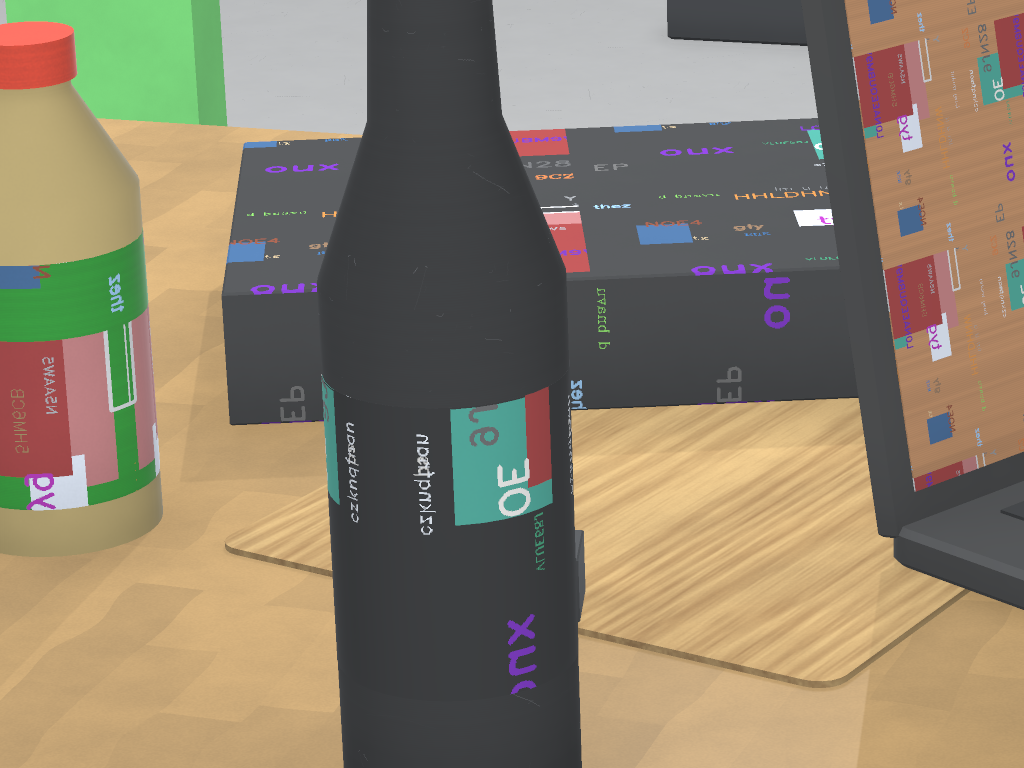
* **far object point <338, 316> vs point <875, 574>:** Point <875, 574>
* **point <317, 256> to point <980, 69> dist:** 25.3 centimetres
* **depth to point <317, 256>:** 118.6 centimetres
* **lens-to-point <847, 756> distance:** 91.8 centimetres
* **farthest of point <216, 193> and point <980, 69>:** Point <216, 193>
